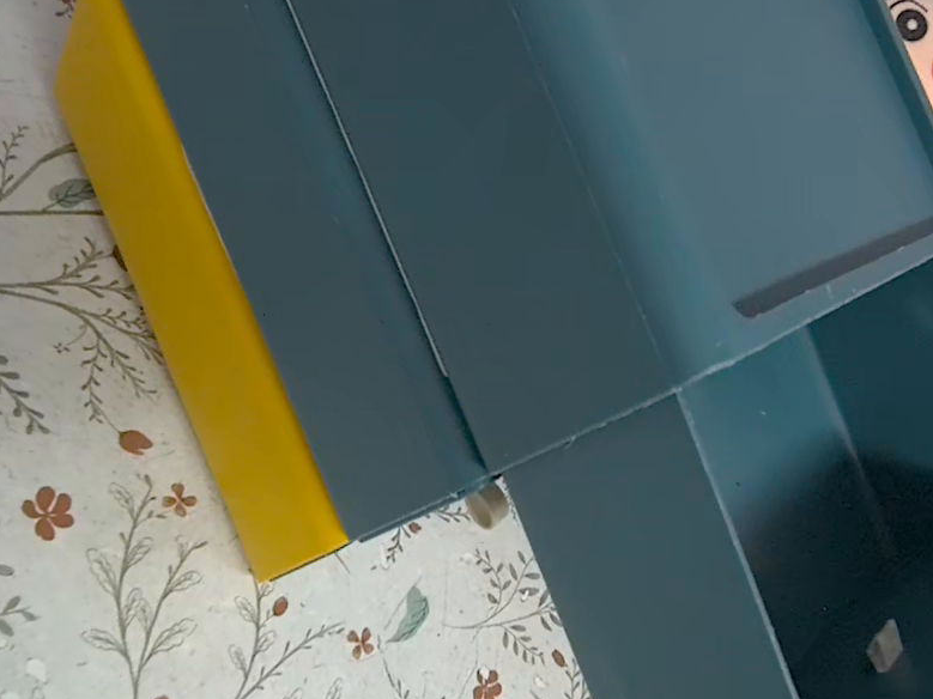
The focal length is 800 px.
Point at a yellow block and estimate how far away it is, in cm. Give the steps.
Location: (108, 96)
Opposite edges: (73, 16), (304, 563)
Apparent size = √((304 − 73)² + (563 − 16)²) = 594 px
Actual size ≈ 19.1 cm
Depth = focal length × actual size / apparent size = 800 × 19.1 / 594 = 25.7 cm
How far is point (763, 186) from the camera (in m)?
0.189
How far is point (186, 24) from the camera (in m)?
0.233
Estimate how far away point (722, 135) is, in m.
0.183
